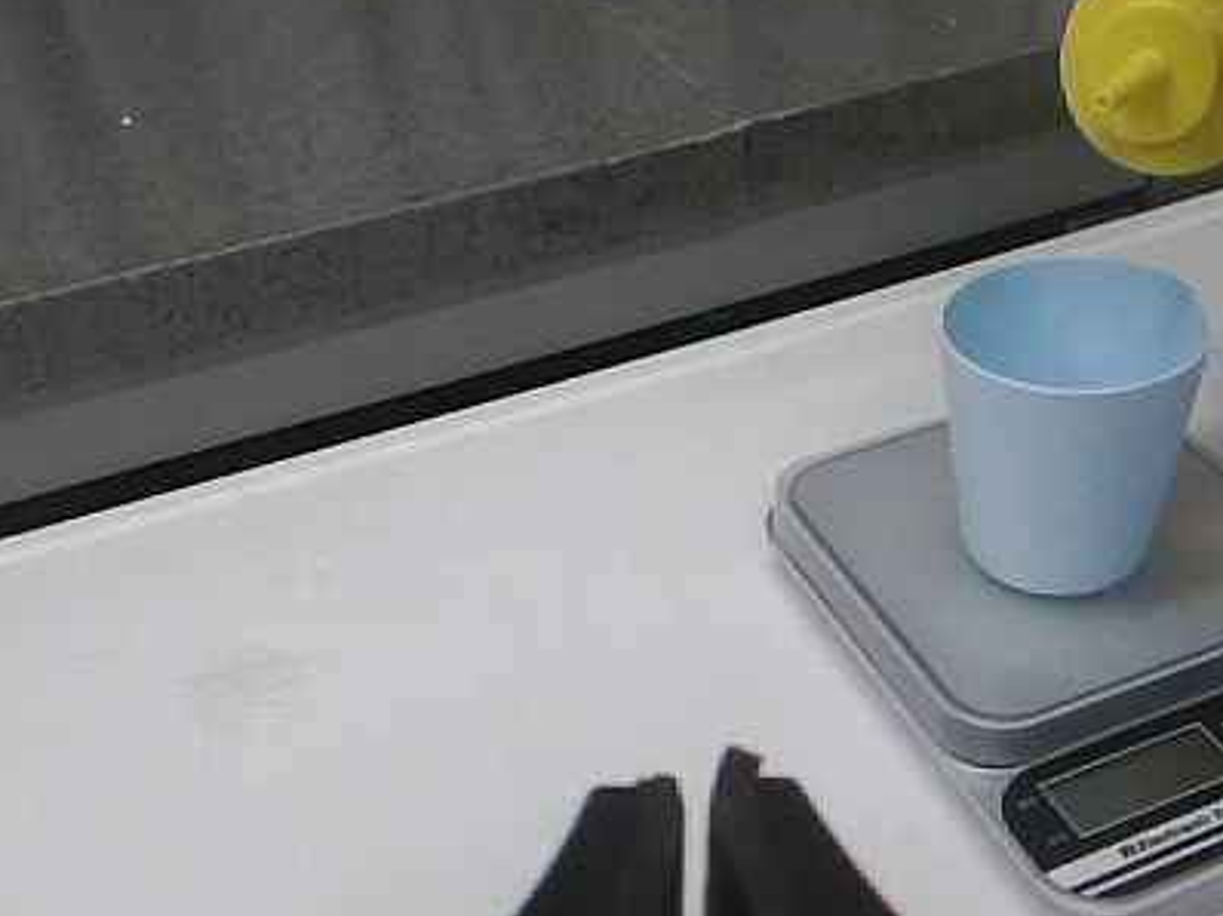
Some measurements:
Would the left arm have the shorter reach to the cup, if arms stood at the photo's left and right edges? No.
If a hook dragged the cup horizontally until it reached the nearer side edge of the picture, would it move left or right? Right.
